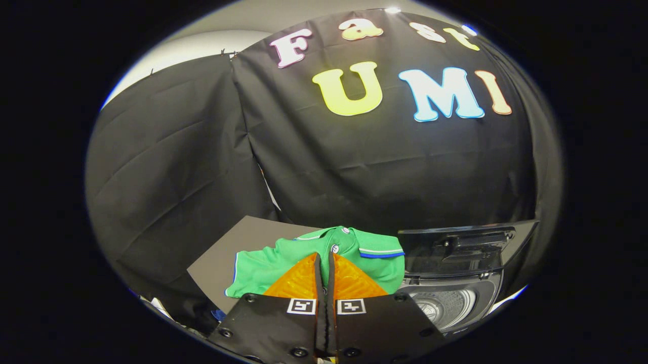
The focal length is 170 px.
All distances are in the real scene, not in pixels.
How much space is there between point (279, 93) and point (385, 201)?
874 mm

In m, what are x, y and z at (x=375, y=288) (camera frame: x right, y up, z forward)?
(0.029, -0.071, 0.082)

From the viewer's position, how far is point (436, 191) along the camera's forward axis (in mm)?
697

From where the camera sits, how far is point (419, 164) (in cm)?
67.7

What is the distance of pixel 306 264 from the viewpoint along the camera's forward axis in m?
0.116

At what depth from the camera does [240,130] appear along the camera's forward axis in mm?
800

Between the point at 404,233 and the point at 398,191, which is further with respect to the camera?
the point at 398,191

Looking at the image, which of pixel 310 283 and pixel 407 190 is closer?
pixel 310 283

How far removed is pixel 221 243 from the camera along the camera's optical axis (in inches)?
14.51

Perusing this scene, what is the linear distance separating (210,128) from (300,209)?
2.541 ft

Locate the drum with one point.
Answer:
(445, 306)

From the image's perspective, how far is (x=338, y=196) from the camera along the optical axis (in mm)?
939

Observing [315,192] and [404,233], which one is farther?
[315,192]

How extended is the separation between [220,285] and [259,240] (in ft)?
0.550

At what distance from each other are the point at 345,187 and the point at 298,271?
80.2 centimetres

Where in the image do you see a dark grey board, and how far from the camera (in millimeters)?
[228,252], 336 millimeters

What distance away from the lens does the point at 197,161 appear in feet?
2.024

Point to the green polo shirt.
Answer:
[263,268]

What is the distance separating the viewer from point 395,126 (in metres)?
0.646

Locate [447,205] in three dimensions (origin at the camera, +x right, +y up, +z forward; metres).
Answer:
(0.624, -0.100, 0.702)

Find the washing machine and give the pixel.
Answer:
[486, 290]
